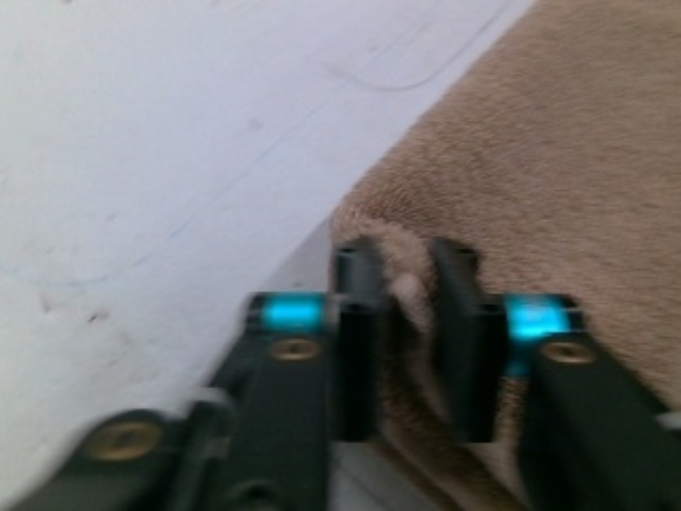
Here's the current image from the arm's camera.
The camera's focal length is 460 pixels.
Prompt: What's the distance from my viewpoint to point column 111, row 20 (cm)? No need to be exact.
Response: Its depth is about 19 cm.

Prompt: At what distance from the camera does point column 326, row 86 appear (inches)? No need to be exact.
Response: Depth: 7 in.

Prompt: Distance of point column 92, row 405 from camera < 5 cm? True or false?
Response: false

